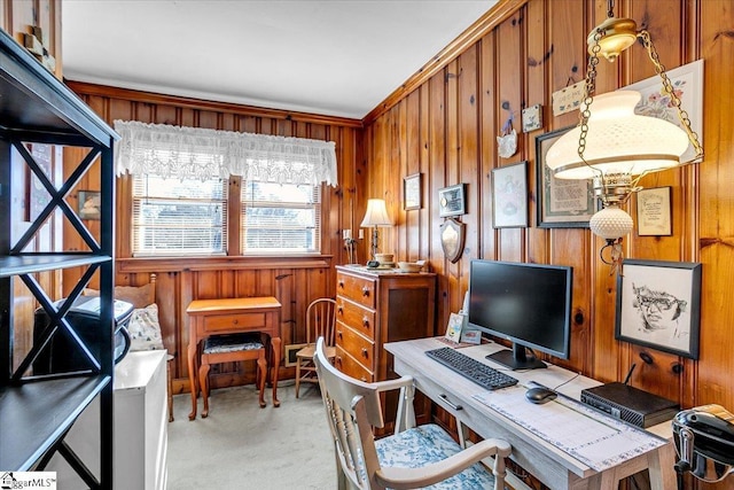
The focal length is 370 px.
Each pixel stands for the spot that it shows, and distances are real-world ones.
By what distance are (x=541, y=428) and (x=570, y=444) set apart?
98 mm

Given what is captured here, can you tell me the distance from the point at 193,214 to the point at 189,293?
0.71 metres

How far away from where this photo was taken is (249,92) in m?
3.19

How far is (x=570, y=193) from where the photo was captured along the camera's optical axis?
5.33 ft

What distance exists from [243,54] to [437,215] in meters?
1.73

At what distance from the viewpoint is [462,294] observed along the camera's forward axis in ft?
7.64

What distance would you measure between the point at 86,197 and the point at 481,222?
3050 mm

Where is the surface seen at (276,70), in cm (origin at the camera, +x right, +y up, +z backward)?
(-68, 131, -278)

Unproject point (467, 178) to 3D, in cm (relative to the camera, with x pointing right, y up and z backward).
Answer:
(63, 42, -231)

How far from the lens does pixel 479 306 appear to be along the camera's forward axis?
192 cm

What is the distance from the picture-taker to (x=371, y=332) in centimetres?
244

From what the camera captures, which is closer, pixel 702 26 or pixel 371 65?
pixel 702 26

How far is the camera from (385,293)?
93.7 inches

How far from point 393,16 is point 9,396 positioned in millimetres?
2301

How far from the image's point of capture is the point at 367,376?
246 cm

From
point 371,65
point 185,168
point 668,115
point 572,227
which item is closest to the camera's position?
point 668,115

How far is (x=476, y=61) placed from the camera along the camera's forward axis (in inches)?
87.9

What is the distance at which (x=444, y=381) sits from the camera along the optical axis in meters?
1.56

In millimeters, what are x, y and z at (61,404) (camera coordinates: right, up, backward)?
(-801, -418, -968)

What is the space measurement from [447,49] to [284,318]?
2.70 meters

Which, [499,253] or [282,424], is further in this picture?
[282,424]

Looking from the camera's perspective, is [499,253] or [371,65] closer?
[499,253]

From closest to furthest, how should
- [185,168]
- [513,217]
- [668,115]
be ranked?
[668,115] → [513,217] → [185,168]
